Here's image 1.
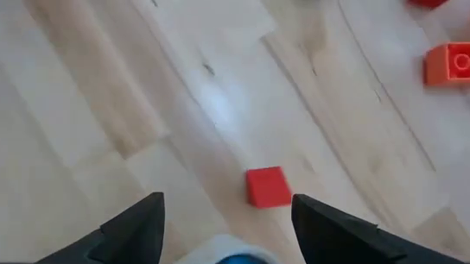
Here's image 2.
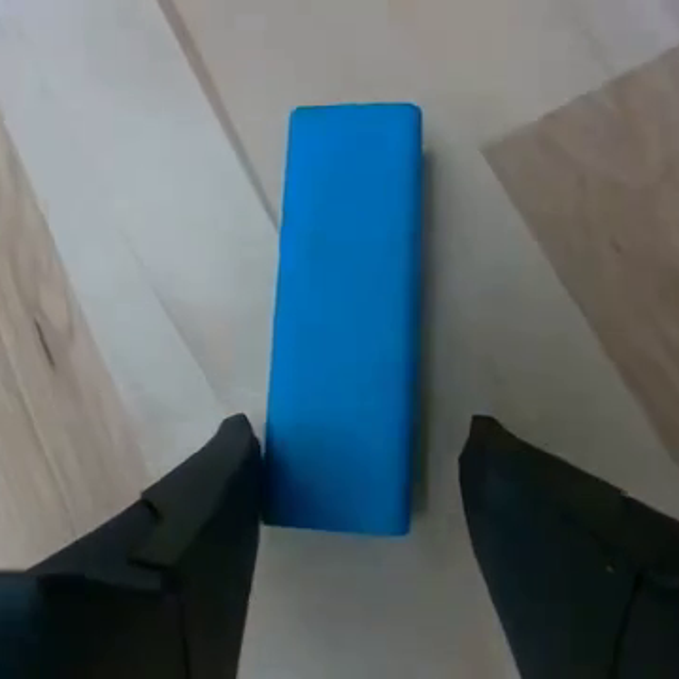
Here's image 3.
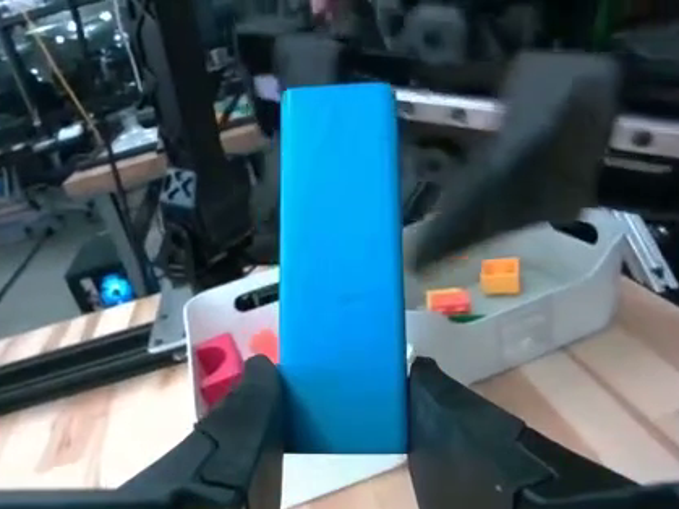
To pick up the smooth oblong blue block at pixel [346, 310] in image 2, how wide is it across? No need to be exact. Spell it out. Twenty-five millimetres.
